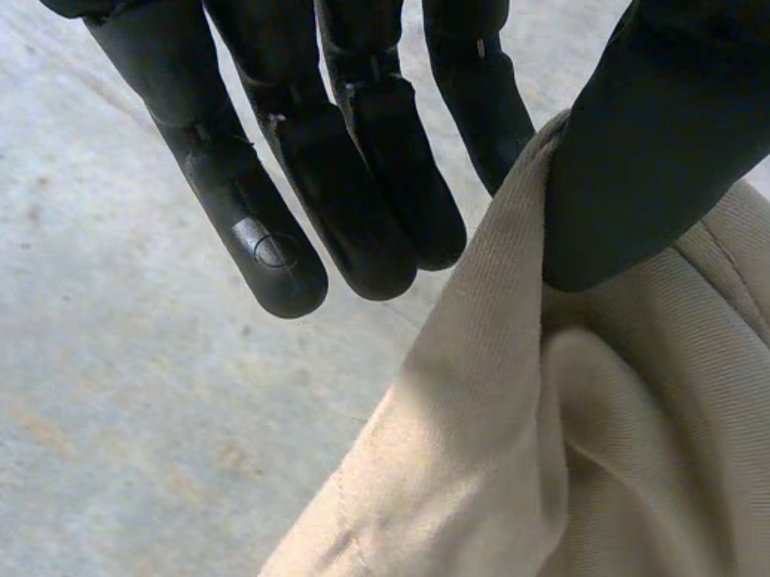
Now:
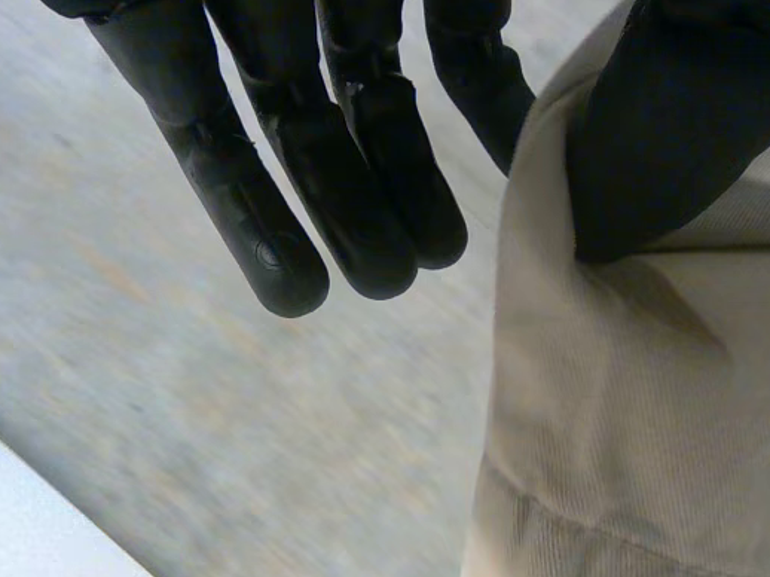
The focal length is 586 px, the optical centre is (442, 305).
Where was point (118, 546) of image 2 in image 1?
out of view
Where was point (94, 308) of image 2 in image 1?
[20, 471]
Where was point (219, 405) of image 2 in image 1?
[162, 565]
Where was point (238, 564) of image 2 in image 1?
out of view
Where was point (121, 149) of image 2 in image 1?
[50, 298]
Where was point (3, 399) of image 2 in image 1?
out of view
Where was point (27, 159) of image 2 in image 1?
out of view
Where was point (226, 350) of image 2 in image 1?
[169, 502]
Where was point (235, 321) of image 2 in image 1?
[177, 469]
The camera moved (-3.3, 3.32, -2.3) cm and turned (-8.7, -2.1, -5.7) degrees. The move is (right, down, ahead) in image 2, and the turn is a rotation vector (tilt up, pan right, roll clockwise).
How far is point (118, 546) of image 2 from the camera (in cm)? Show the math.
In image 1: out of view, so can't triangulate
Depth by eye ≈ 66.1 cm
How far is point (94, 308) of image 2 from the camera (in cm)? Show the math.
In image 1: (20, 471)
Lens distortion: small
Corrected for the turn = (20, 471) rotated by (8.7, 2.1, 5.7) degrees = (52, 336)
Parallax in x = 52 − 94 = -42 px
Pixels from centre = 52 − 442 = -390 px
Depth = (focal length × move right − pixels from centre × move ahead) ÷ parallax = (586 × (-3.3) − (-390) × (-2.3)) ÷ (-42) = (-1933.8 − 897) ÷ (-42) = -2830.8 ÷ (-42) = 67.4 cm
